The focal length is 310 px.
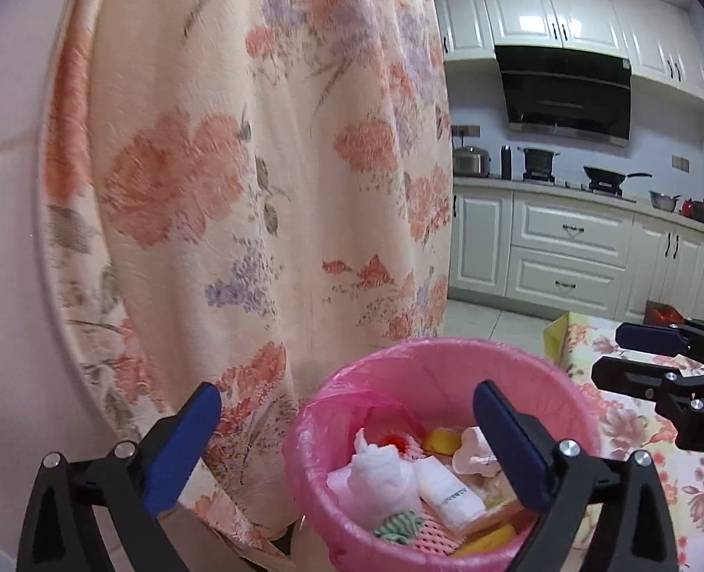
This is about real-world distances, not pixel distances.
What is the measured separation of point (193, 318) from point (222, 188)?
93mm

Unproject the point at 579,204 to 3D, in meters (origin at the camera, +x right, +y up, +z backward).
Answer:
(1.212, 0.452, -1.266)

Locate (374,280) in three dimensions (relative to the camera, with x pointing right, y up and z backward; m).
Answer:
(0.028, 0.007, -0.385)

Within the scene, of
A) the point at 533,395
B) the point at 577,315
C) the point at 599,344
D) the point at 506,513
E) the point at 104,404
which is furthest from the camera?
the point at 577,315

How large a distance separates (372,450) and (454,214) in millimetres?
1738

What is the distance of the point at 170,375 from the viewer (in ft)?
0.612

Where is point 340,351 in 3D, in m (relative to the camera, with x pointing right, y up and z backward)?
(-0.015, -0.085, -0.396)

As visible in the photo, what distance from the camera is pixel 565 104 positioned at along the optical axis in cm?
134.2

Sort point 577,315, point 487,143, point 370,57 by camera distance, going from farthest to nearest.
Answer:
point 487,143 > point 577,315 > point 370,57

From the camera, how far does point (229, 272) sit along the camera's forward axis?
0.211 metres

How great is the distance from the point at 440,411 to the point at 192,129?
1.189ft

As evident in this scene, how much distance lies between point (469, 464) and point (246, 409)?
0.216m

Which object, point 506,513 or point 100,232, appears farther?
point 506,513

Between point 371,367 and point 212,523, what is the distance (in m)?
0.204

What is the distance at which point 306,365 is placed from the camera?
0.347m

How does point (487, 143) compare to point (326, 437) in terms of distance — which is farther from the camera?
point (487, 143)

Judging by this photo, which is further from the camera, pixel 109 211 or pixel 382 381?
pixel 382 381

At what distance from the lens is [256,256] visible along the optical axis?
23.1cm

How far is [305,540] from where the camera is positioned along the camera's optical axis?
10.31 inches

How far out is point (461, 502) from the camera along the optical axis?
8.37 inches

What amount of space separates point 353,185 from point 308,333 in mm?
176

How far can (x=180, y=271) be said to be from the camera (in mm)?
181

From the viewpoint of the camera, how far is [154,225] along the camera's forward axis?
0.166 meters
